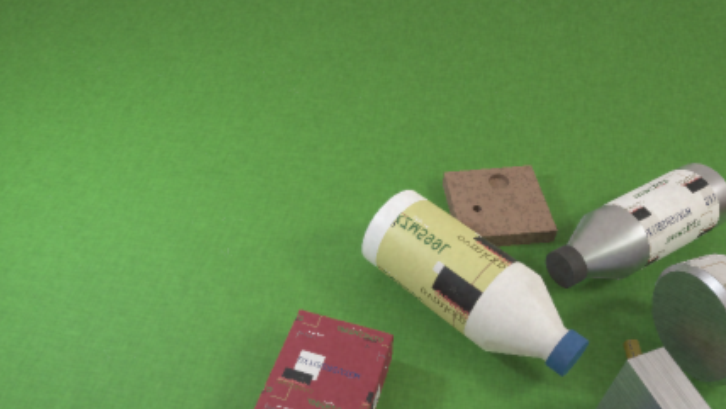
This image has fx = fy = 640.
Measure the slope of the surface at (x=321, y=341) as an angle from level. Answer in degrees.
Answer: 0
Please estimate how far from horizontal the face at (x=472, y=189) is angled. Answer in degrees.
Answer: 0
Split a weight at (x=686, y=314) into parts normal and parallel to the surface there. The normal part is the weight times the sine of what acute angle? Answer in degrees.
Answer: 0
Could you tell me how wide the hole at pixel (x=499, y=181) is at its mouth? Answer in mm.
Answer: 18
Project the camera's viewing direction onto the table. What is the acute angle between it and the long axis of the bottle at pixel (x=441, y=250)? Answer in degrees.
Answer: 45
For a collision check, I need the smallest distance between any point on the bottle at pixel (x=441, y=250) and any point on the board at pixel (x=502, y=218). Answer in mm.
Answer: 14
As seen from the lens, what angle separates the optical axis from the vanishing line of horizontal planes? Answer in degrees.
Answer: 46
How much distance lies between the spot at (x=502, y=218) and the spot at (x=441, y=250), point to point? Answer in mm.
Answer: 108
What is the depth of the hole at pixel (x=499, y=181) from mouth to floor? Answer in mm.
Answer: 5
